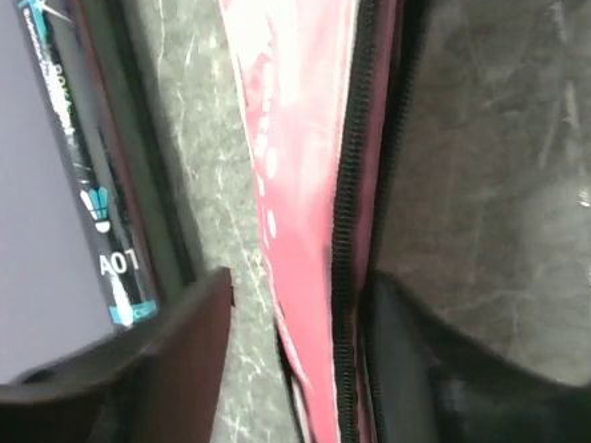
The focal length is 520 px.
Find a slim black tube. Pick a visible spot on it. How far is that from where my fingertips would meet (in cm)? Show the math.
Where the fingertips would meet: at (302, 280), depth ~ 14.9 cm
Slim black tube: at (89, 145), depth ~ 33.6 cm
Ahead = object depth - fingertip depth = 33.6 - 14.9 = 18.7 cm
Right of the fingertips ~ -14.4 cm
Down from the fingertips ~ -6.4 cm
Distance = sqrt(ahead**2 + right**2 + down**2) = sqrt(18.7**2 + (-14.4)**2 + (-6.4)**2) = 24.5 cm
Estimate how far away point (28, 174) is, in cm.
55.0
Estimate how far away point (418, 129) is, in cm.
21.4
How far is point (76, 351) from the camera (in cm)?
57.9
